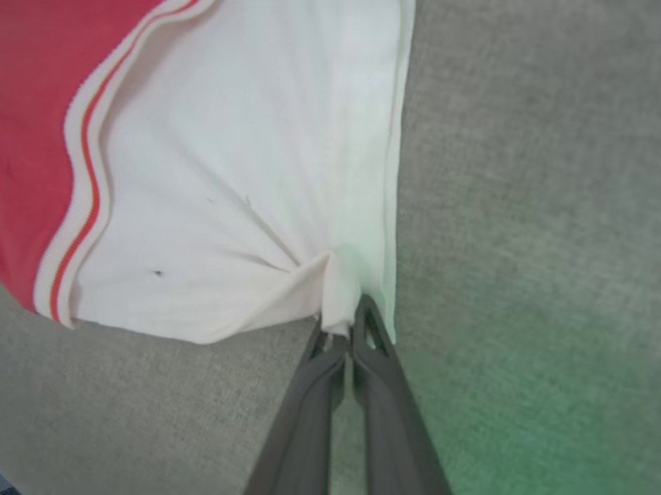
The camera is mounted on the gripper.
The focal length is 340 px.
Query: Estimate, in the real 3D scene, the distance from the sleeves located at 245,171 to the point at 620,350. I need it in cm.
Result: 10.9 centimetres
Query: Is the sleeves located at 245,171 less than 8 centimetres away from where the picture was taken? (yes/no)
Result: no
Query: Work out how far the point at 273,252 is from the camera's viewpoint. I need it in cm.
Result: 9.8 centimetres
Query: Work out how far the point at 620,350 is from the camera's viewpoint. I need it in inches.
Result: 3.1 inches
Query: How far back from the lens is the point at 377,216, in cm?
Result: 9.0 centimetres
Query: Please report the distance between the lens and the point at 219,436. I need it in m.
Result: 0.105 metres
